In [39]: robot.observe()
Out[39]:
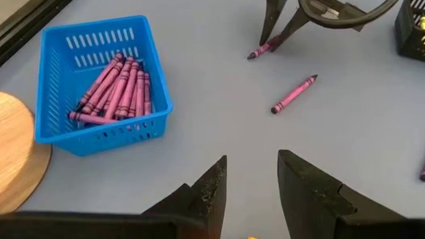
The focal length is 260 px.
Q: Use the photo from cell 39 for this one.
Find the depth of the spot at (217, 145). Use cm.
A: 28.0 centimetres.
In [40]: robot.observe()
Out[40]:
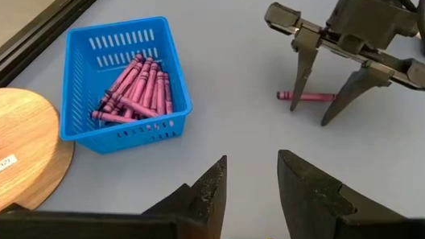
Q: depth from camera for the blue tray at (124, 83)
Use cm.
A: Somewhere near 30.8 centimetres.
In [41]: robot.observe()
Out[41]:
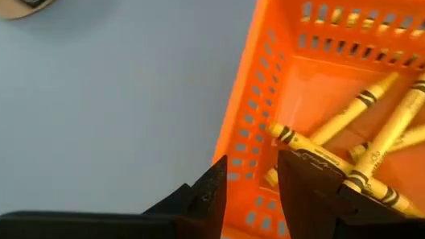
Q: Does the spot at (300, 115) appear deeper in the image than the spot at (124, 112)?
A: No
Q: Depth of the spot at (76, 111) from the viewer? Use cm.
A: It's roughly 20.3 centimetres from the lens.
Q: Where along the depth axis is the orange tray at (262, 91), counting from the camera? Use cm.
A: That's 13.2 centimetres.
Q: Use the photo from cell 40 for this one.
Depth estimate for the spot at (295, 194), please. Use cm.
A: 8.1 centimetres from the camera.
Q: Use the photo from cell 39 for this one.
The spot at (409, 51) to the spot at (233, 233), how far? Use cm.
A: About 36.0 centimetres.
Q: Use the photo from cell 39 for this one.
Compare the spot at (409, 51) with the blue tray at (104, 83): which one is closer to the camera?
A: The blue tray at (104, 83), by the look of it.
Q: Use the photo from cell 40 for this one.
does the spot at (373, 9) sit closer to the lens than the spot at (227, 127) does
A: Yes
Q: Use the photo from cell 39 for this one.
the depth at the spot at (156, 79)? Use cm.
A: It's roughly 27.3 centimetres from the lens.
